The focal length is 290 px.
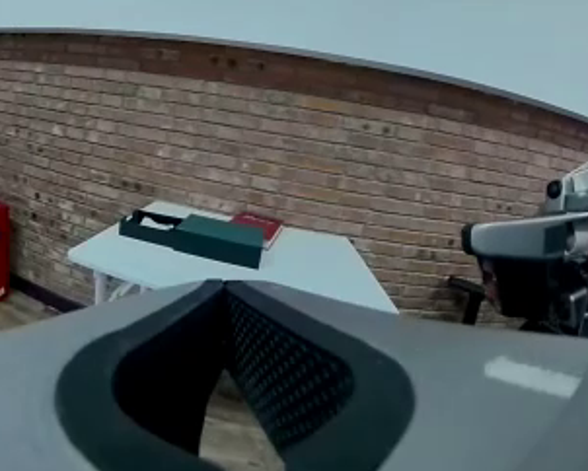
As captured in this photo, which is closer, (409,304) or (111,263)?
(111,263)

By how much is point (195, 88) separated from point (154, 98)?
7.28 inches

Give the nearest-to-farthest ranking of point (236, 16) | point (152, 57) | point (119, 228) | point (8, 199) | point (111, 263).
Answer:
1. point (111, 263)
2. point (119, 228)
3. point (236, 16)
4. point (152, 57)
5. point (8, 199)

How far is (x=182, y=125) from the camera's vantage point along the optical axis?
1063 millimetres

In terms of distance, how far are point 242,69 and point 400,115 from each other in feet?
2.17

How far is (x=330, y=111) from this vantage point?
43.08 inches

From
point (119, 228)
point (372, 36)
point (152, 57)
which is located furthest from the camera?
point (152, 57)

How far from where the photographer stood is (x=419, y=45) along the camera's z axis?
914 millimetres

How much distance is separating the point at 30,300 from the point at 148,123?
1230mm

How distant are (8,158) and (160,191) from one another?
0.91m

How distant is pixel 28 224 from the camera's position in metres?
1.16

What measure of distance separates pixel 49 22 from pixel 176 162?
868 millimetres

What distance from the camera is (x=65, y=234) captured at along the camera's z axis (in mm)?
1184

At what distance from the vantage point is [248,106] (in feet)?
3.48

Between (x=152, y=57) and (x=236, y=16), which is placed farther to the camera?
(x=152, y=57)

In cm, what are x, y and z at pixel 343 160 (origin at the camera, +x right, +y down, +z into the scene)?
(20.2, -28.5, 115.8)

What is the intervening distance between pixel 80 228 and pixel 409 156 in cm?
149.4

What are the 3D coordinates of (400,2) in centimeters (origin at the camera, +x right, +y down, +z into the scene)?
(43.8, -78.7, 85.4)

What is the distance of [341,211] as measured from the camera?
122.2 cm

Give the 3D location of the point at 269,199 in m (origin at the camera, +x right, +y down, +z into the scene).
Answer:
(-0.094, -0.141, 1.185)

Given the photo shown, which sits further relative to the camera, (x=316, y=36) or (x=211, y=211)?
(x=211, y=211)

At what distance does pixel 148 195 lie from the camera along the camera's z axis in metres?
1.15

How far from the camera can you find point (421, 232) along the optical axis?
127.9 cm
